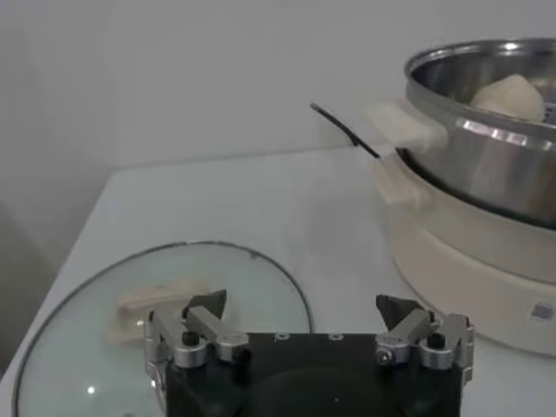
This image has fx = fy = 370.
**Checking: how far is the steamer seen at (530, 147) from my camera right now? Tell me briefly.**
Maybe 261 mm.

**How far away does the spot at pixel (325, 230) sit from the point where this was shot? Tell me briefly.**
525 mm or so.

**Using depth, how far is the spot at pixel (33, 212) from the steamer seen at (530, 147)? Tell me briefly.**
Roughly 782 mm in a straight line.

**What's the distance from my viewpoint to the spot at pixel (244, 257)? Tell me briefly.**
Around 477 mm.

